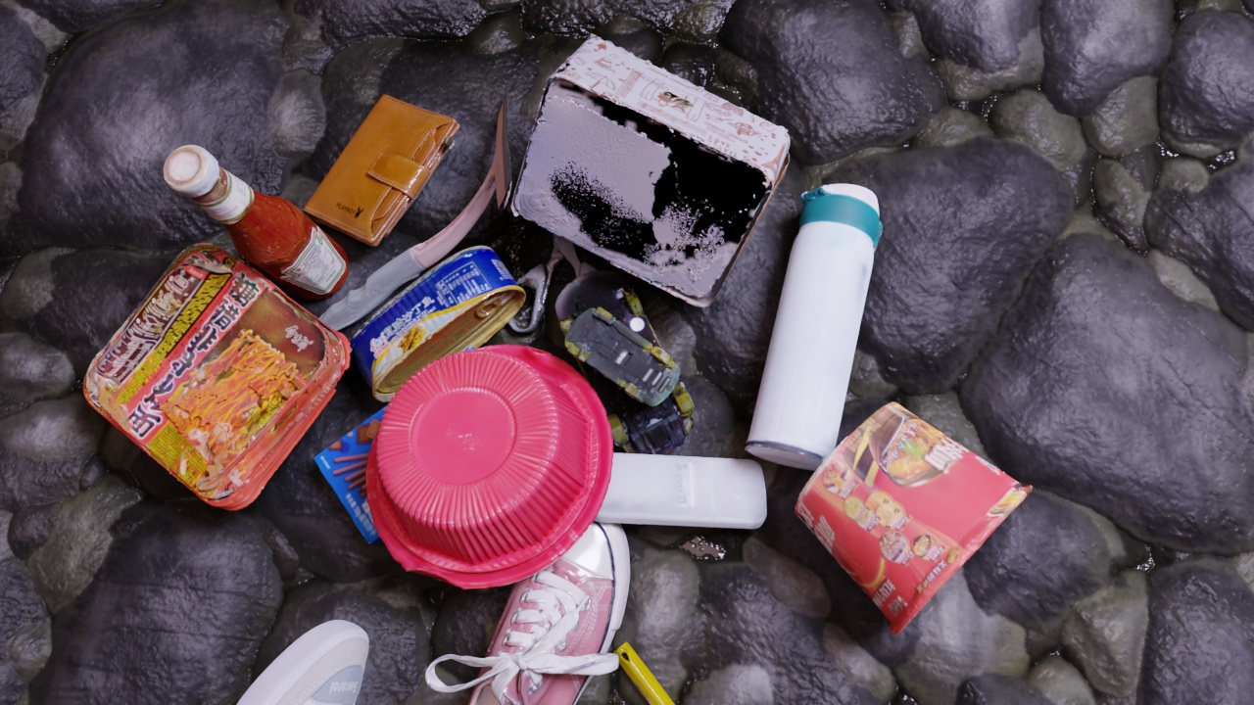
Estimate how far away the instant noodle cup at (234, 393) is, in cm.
73.1
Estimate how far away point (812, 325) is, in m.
0.66
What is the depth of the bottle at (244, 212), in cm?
69.3
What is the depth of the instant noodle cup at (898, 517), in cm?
63.0
